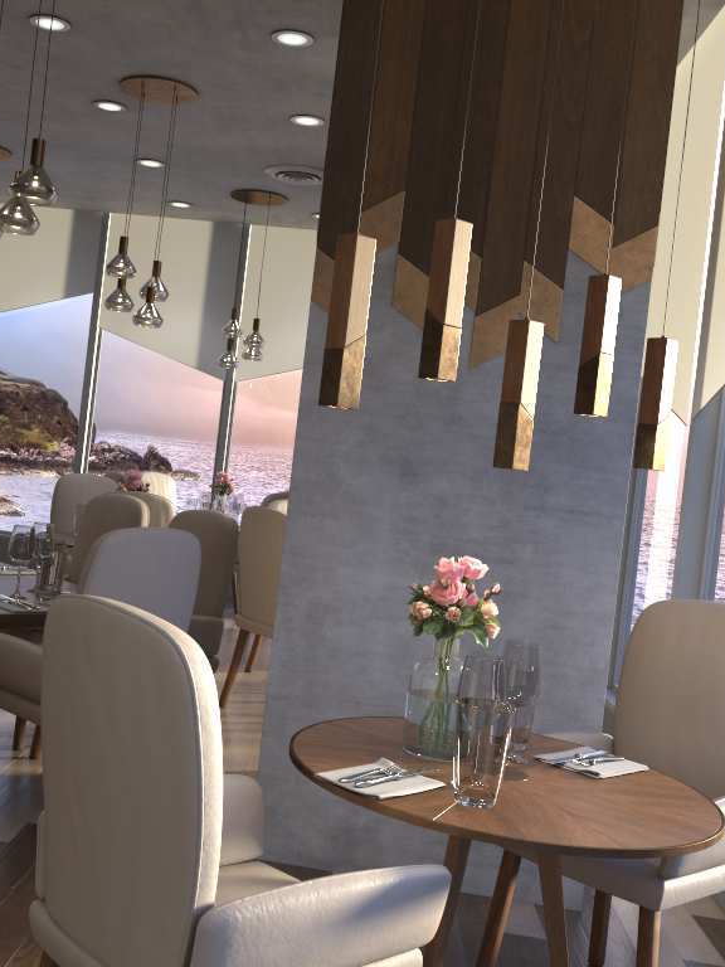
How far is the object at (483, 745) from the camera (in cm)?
199.4
